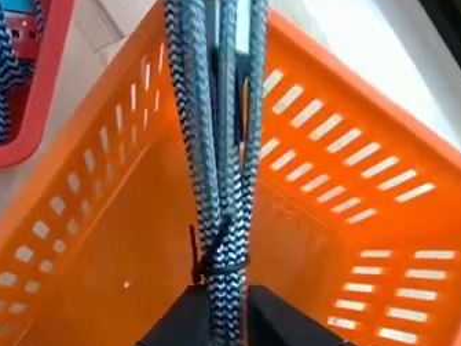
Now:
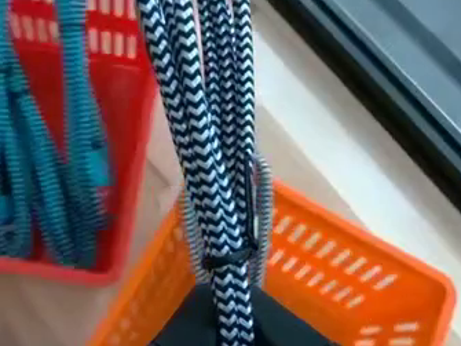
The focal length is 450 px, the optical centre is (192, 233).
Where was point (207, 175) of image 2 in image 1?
moved
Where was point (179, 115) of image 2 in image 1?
moved
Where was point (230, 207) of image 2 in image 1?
moved
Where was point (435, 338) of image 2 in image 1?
out of view
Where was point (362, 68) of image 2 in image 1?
out of view
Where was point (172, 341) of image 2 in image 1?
on the gripper
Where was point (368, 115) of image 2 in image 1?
out of view
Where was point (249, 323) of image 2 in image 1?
on the gripper
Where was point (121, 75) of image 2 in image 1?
out of view
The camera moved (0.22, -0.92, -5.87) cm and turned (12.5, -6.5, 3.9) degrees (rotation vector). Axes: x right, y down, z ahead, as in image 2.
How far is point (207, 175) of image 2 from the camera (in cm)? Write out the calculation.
Same point in image 1: it moved, so can't triangulate
Estimated depth ≈ 8.2 cm
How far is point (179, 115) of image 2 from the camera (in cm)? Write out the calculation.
Same point in image 1: it moved, so can't triangulate
Estimated depth ≈ 8.2 cm
